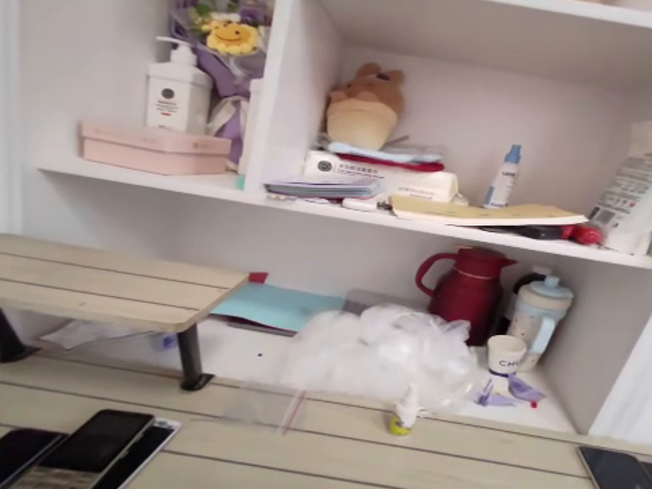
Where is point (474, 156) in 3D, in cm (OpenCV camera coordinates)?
(31.4, -24.7, 85.6)

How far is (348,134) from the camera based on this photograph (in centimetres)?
72.6

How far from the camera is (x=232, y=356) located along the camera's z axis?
2.386ft

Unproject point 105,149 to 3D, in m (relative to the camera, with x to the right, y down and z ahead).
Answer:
(-0.299, -0.177, 0.648)

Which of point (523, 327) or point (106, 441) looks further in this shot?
point (523, 327)

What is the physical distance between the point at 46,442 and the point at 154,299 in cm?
23.3

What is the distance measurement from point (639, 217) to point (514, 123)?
1.348 feet

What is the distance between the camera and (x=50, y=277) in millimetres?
503

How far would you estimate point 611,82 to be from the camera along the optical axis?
2.306ft

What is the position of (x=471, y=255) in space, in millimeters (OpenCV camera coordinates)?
(292, 29, 818)

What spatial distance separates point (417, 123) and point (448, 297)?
1.542 feet

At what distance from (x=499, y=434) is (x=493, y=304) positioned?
1.097ft

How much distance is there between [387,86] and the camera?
2.436 ft

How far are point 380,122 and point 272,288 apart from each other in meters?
0.54

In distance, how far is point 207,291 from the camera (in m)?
0.49

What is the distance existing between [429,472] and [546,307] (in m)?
0.39

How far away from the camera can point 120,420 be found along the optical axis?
544 mm

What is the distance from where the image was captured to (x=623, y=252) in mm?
518

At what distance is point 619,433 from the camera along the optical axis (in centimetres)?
57.5

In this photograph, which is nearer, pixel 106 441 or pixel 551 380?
pixel 106 441
